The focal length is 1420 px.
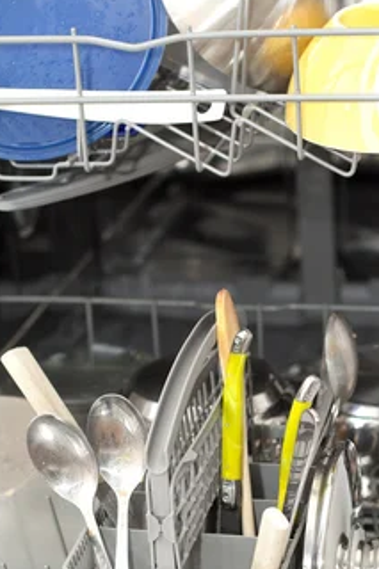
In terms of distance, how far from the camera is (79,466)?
3.07 feet

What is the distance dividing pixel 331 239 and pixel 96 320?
288mm

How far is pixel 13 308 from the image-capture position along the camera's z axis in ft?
4.88

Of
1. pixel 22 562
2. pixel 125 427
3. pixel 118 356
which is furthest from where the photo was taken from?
pixel 118 356

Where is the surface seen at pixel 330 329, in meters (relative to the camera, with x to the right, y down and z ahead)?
(0.11, 0.04, 1.10)

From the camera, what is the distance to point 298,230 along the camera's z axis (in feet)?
5.21

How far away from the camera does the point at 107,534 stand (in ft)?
3.15

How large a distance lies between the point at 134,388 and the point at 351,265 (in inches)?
18.3

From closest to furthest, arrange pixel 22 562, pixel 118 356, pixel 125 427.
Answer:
1. pixel 125 427
2. pixel 22 562
3. pixel 118 356

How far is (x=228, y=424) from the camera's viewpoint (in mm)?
974

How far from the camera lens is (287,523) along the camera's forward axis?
0.86 meters

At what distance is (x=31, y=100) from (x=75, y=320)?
0.64m

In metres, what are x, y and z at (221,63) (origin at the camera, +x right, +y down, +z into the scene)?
(0.02, -0.16, 1.05)

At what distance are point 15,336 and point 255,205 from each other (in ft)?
1.27

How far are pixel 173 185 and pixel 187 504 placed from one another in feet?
2.88

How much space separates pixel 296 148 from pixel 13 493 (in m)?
0.40

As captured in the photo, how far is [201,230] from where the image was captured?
171 centimetres

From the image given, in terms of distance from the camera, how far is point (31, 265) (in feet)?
5.04

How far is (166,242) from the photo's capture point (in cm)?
169

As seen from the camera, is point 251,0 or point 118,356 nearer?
point 251,0

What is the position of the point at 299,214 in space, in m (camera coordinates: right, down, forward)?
(0.12, -0.07, 1.50)

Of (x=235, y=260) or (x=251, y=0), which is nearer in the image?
(x=251, y=0)
